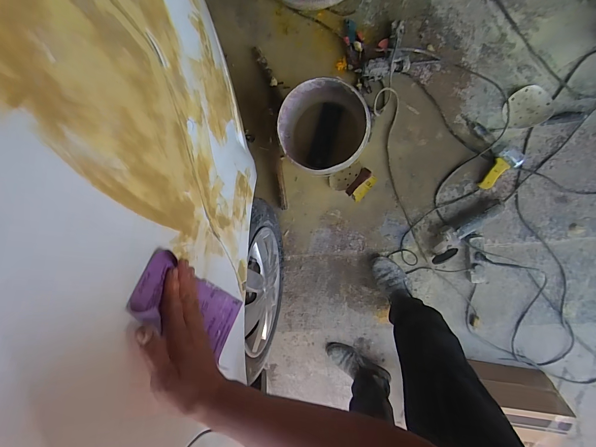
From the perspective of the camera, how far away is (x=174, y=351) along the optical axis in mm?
355

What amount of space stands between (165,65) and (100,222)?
252mm

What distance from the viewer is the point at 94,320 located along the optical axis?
327mm

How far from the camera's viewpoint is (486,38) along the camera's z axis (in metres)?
1.00

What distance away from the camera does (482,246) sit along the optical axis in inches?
40.74

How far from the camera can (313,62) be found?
3.460 feet

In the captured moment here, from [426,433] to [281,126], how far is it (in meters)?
0.81

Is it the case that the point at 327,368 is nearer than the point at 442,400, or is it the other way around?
the point at 442,400

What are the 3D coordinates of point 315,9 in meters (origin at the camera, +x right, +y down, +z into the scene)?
(0.061, -0.739, 1.037)

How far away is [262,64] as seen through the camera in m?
1.07

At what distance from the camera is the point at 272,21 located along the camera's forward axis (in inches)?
42.02

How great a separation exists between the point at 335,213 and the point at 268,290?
0.39 meters

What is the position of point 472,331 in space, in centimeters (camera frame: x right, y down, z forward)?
(64.9, 40.1, 111.3)

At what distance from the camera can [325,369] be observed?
4.243 ft

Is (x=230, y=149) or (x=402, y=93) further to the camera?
(x=402, y=93)

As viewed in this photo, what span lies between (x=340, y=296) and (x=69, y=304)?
99.6cm

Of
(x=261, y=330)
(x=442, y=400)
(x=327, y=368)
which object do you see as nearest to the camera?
(x=442, y=400)

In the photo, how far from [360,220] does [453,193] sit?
33.7 centimetres

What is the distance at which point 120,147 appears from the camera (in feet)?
1.09

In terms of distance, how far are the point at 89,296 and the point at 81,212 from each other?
0.09 m

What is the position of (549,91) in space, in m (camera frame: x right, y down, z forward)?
(0.835, -0.437, 0.995)

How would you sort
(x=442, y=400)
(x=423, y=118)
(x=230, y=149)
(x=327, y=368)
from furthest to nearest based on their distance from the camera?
(x=327, y=368), (x=423, y=118), (x=230, y=149), (x=442, y=400)

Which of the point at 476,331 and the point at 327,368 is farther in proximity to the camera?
the point at 327,368
